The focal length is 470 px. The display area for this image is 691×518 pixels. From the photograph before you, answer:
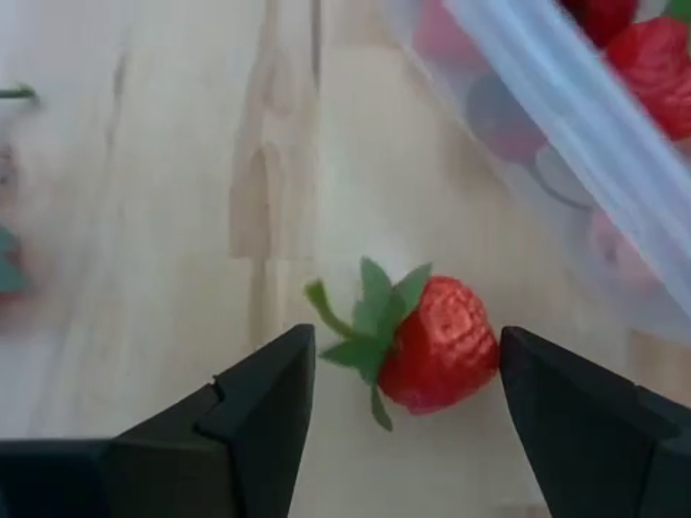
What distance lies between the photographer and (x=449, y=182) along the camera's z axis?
122mm

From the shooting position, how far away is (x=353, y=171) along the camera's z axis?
122 millimetres

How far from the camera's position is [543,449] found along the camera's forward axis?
8.3cm

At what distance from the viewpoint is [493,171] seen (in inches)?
4.77

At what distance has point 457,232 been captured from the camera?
0.12 metres

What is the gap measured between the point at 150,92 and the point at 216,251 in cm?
4.7

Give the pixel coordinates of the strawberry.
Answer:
(438, 346)

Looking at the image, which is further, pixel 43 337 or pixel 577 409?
pixel 43 337

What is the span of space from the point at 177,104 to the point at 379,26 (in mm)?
59

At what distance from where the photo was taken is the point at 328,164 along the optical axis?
12.3 centimetres

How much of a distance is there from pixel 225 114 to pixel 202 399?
8.1 centimetres

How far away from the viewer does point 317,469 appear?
0.355 feet

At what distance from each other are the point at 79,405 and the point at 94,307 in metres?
0.02

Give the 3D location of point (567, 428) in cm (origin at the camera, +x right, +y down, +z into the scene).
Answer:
(3.7, 2.8, 7.5)

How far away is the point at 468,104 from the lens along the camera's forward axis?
123 mm

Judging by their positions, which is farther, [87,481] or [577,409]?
[577,409]

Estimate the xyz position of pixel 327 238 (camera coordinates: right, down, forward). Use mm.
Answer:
(-4, -5, 119)

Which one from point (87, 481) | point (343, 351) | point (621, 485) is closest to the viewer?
point (87, 481)
